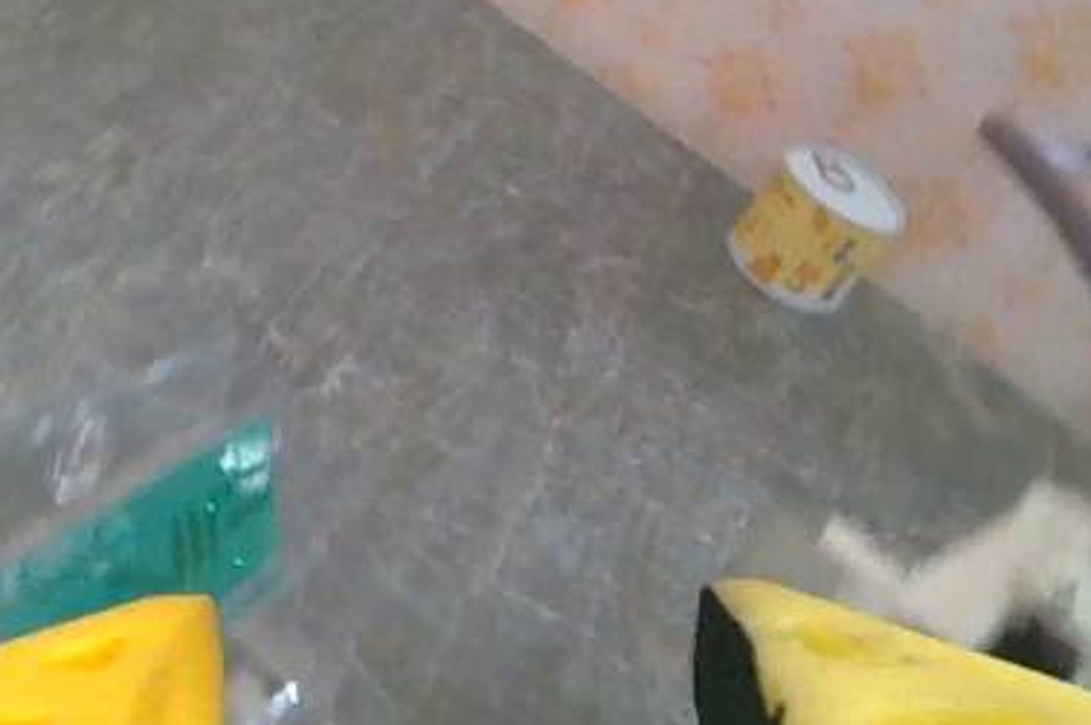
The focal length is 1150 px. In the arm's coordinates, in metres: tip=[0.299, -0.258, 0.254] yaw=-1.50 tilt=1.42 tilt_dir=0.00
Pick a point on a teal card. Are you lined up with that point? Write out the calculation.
Teal card: pixel (137, 526)
Spot straight below the gripper: below the image
Gap right in the image ~ -0.022 m
Gap up in the image ~ 0.123 m
Image right, in the arm's axes = (cos(yaw), sin(yaw)) = (cos(-1.50), sin(-1.50)) = (0.071, -0.997)
Image up, in the arm's axes = (-sin(yaw), cos(yaw)) = (0.997, 0.071)
Move = gap right * image right + gap up * image up = -0.022 * (0.071, -0.997) + 0.123 * (0.997, 0.071) = (0.121, 0.031) m
Goal = tip + move = (0.299, -0.258) + (0.121, 0.031) = (0.420, -0.227) m
Distance to move = sqrt(0.121**2 + 0.031**2) = 0.125 m
Lined up (within 0.02 m)? 0.125 >= 0.02, so no
